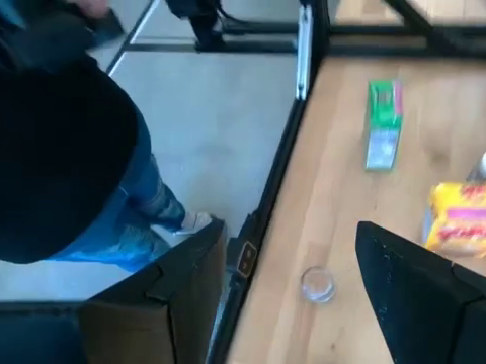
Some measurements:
Between the green box at (383, 120) and the image centre, which has the smaller pixel x-coordinate, the centre or the object?
The centre
The yellow box at (471, 217) would end up on which side, left or right, if the picture were turned through 360°?
Right
